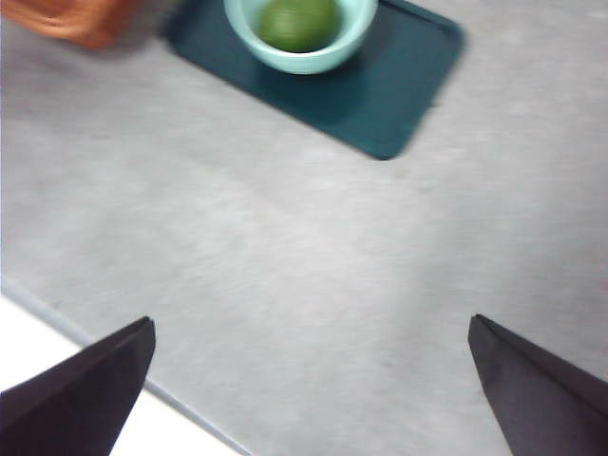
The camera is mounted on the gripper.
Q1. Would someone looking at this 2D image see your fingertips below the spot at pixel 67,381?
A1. No

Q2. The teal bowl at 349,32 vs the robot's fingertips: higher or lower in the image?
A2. Higher

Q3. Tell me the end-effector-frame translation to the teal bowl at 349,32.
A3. 3.3 cm right, 9.5 cm up and 31.9 cm forward

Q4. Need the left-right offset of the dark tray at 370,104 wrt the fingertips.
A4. 5.5 cm right

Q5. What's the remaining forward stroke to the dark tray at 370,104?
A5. 30.7 cm

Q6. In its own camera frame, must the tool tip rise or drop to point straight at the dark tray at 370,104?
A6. Up

